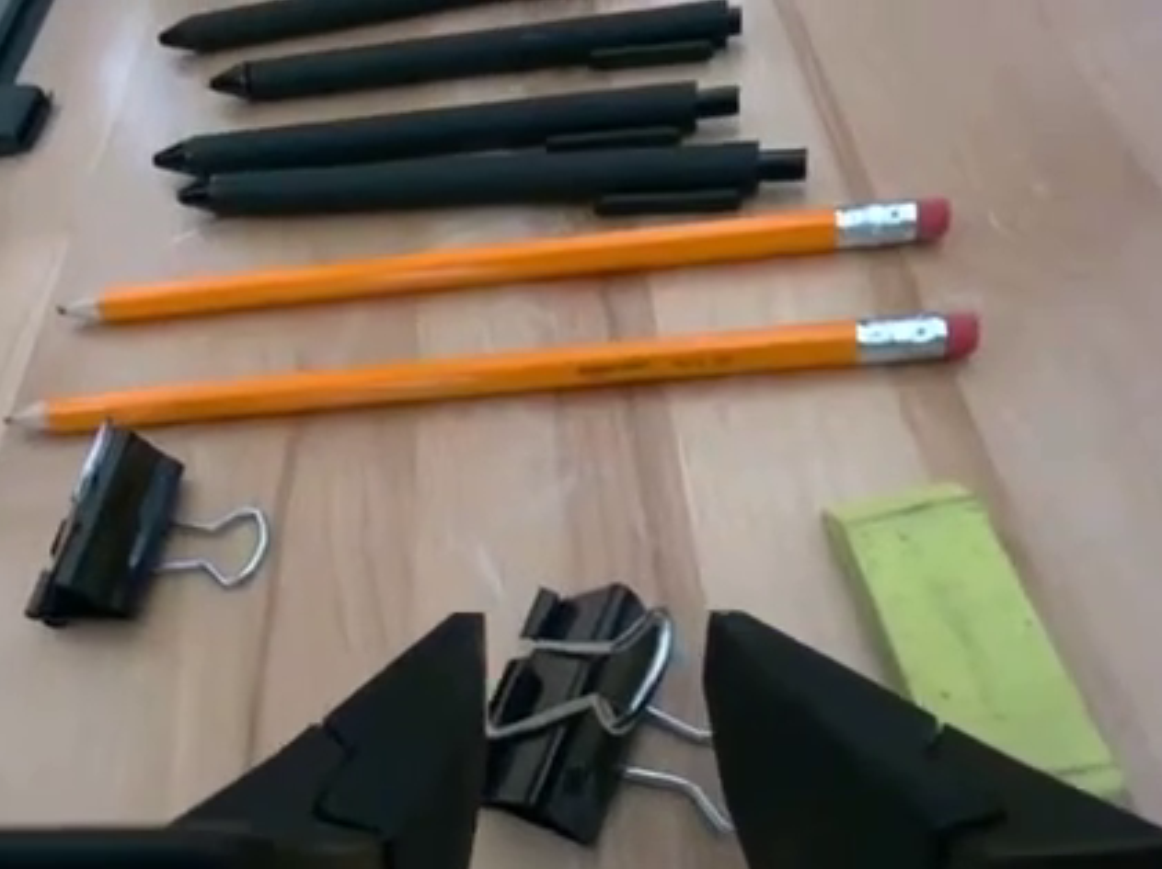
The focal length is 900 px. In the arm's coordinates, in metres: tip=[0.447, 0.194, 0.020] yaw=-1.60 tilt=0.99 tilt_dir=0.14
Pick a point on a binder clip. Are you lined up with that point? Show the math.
Binder clip: pixel (569, 718)
Spot straight below the gripper: (612, 697)
Offset right in the image ≈ -0.006 m
Offset up in the image ≈ -0.003 m
Image right, in the arm's axes = (cos(yaw), sin(yaw)) = (cos(-1.60), sin(-1.60)) = (-0.029, -1.000)
Image up, in the arm's axes = (-sin(yaw), cos(yaw)) = (1.000, -0.029)
Move = offset right × image right + offset up × image up = -0.006 × (-0.029, -1.000) + (-0.003) × (1.000, -0.029) = (-0.003, 0.006) m
Target = tip + move = (0.447, 0.194) + (-0.003, 0.006) = (0.444, 0.200) m
Length of the move = √((-0.003)² + 0.006²) = 0.007 m
Lined up (within 0.02 m)? 0.007 < 0.02, so yes
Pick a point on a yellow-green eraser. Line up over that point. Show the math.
Yellow-green eraser: pixel (967, 627)
Spot straight below the gripper: (612, 697)
Offset right in the image ≈ 0.048 m
Offset up in the image ≈ 0.008 m
Image right, in the arm's axes = (cos(yaw), sin(yaw)) = (cos(-1.60), sin(-1.60)) = (-0.029, -1.000)
Image up, in the arm's axes = (-sin(yaw), cos(yaw)) = (1.000, -0.029)
Move = offset right × image right + offset up × image up = 0.048 × (-0.029, -1.000) + 0.008 × (1.000, -0.029) = (0.007, -0.048) m
Target = tip + move = (0.447, 0.194) + (0.007, -0.048) = (0.454, 0.146) m
Length of the move = √(0.007² + (-0.048)²) = 0.049 m
Lined up to begin with (within 0.02 m)? 0.049 ≥ 0.02, so no
